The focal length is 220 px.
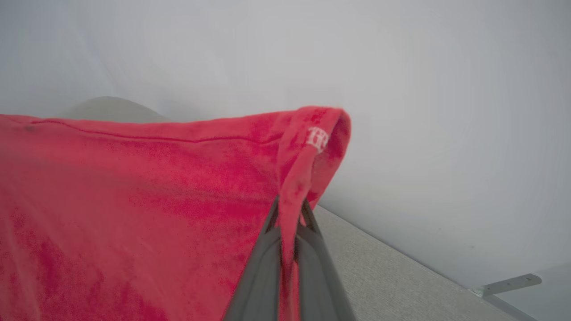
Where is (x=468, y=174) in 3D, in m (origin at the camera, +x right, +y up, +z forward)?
(0.291, -0.024, 0.343)

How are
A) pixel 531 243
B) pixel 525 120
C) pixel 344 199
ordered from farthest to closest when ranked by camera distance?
pixel 344 199
pixel 531 243
pixel 525 120

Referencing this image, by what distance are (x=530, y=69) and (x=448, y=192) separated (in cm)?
21.9

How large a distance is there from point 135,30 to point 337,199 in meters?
0.587

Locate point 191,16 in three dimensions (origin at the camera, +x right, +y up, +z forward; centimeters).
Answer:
(-15.8, 24.1, 36.6)

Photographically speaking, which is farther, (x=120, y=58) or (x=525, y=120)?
(x=120, y=58)

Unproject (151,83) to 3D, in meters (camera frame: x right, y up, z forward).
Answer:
(-0.340, 0.193, 0.556)

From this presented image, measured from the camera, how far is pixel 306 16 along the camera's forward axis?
29.0 centimetres

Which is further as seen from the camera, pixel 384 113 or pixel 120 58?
pixel 120 58

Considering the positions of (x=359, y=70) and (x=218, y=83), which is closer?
(x=359, y=70)

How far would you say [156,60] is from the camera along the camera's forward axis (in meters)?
0.491

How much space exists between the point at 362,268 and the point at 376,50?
0.311 m

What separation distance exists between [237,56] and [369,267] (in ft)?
1.353

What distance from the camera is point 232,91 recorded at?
1.489 ft

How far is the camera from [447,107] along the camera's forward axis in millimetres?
292

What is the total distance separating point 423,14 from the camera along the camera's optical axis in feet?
0.768

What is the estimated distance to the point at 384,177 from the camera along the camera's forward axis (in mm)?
434

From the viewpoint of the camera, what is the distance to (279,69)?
1.203 feet

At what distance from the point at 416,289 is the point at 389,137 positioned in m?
0.237

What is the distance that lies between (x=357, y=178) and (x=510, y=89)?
27.6cm

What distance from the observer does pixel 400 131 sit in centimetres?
35.0

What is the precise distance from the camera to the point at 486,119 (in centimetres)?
28.0

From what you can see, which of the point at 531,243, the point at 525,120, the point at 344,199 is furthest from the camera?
the point at 344,199
